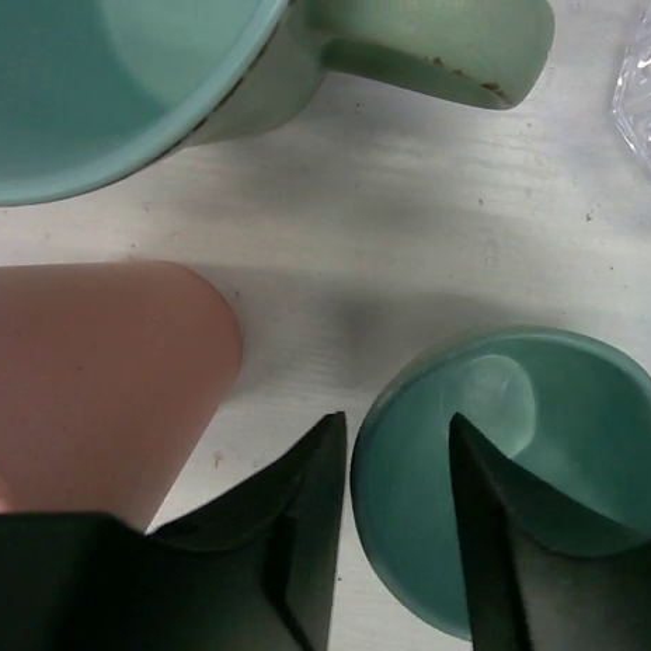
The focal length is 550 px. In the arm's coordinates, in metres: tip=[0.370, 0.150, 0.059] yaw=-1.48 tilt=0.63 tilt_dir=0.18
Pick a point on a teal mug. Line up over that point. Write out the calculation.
Teal mug: pixel (69, 94)
Spot straight below the gripper: (394, 411)
Gap right in the picture ~ -0.079 m
Gap up in the picture ~ 0.080 m
Picture right, in the arm's axes = (cos(yaw), sin(yaw)) = (cos(-1.48), sin(-1.48)) = (0.091, -0.996)
Picture up, in the arm's axes = (-sin(yaw), cos(yaw)) = (0.996, 0.091)
Move = gap right * picture right + gap up * picture up = -0.079 * (0.091, -0.996) + 0.080 * (0.996, 0.091) = (0.072, 0.086) m
Target = tip + move = (0.370, 0.150) + (0.072, 0.086) = (0.442, 0.236) m
Length of the move = sqrt(0.072**2 + 0.086**2) = 0.112 m
Lined up to begin with (within 0.02 m)? 0.112 >= 0.02, so no
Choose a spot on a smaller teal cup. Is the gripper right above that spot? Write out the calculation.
Smaller teal cup: pixel (561, 400)
Spot straight below the gripper: (394, 411)
Gap right in the picture ~ 0.052 m
Gap up in the picture ~ -0.007 m
Picture right, in the arm's axes = (cos(yaw), sin(yaw)) = (cos(-1.48), sin(-1.48)) = (0.091, -0.996)
Picture up, in the arm's axes = (-sin(yaw), cos(yaw)) = (0.996, 0.091)
Move = gap right * picture right + gap up * picture up = 0.052 * (0.091, -0.996) + (-0.007) * (0.996, 0.091) = (-0.002, -0.052) m
Target = tip + move = (0.370, 0.150) + (-0.002, -0.052) = (0.368, 0.098) m
Length of the move = sqrt((-0.002)**2 + (-0.052)**2) = 0.052 m
Lined up (within 0.02 m)? 0.052 >= 0.02, so no
